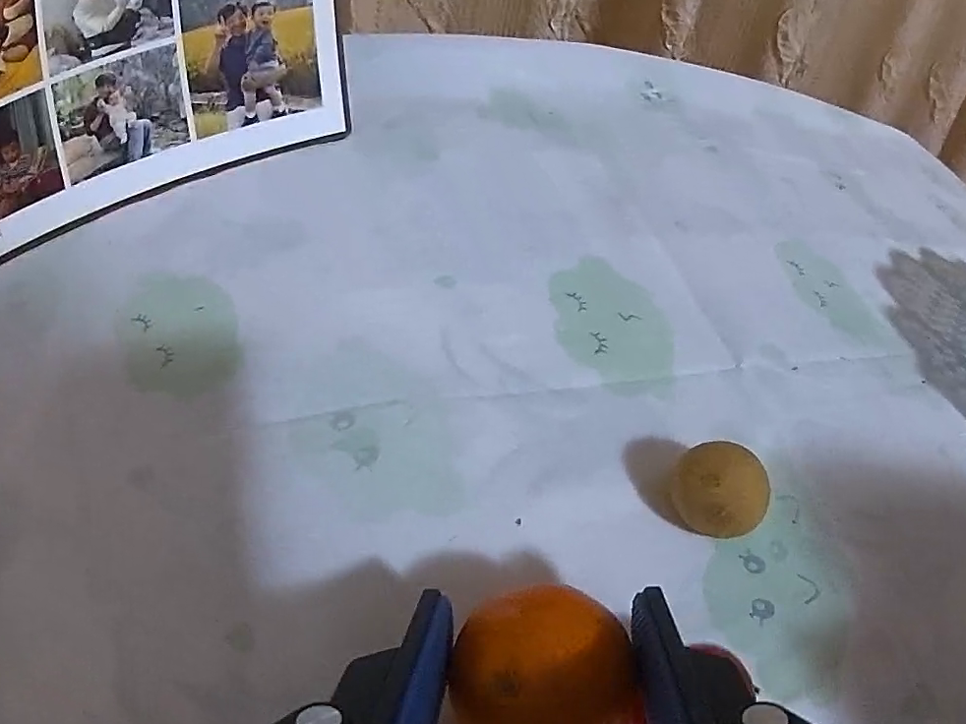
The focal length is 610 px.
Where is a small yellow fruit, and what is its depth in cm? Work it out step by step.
Location: (720, 487)
Edges: (720, 441), (720, 537)
Apparent span = 537 - 441 = 96 px
True span ~ 2.6 cm
Depth = focal length * true span / apparent span = 610 * 2.6 / 96 = 16.5 cm
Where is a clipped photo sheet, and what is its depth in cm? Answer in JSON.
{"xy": [107, 65], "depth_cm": 17.4}
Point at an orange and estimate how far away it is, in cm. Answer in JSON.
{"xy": [539, 664], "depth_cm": 10.4}
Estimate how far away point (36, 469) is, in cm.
13.6
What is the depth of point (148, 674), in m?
0.114
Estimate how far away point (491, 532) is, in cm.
15.5
